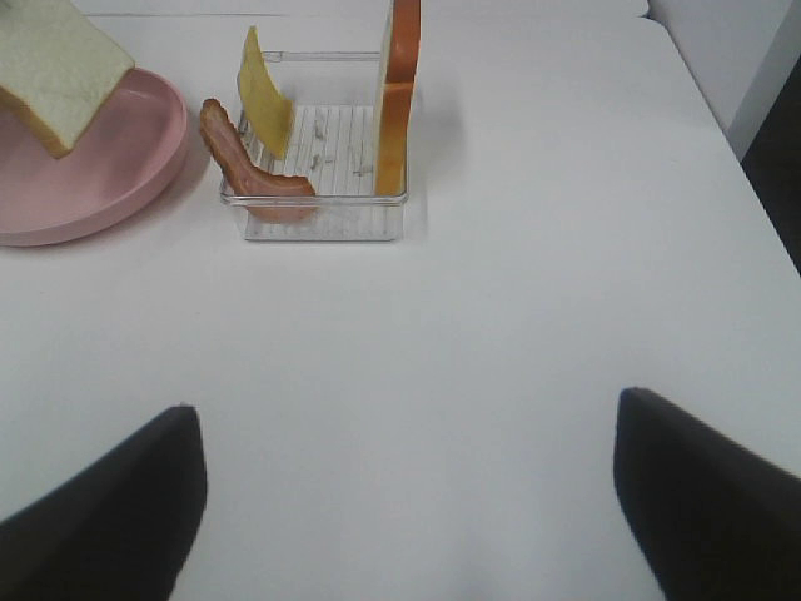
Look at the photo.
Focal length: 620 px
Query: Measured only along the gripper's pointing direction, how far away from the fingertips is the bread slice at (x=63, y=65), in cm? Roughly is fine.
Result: Still 38 cm.
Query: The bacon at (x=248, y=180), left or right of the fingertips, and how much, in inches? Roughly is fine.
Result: I'd say 4 in to the left.
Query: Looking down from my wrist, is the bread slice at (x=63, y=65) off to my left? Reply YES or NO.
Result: YES
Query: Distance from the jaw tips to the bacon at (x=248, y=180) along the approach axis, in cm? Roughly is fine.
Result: Close to 35 cm.
